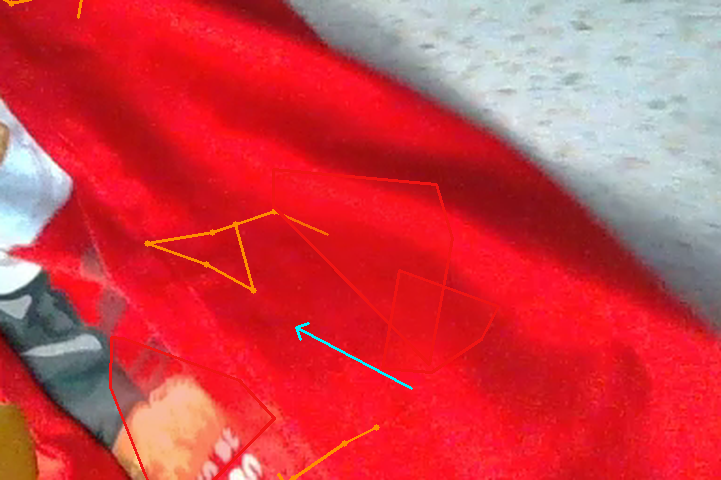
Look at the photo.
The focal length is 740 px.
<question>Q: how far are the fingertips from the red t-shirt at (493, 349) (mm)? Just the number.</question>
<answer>98</answer>
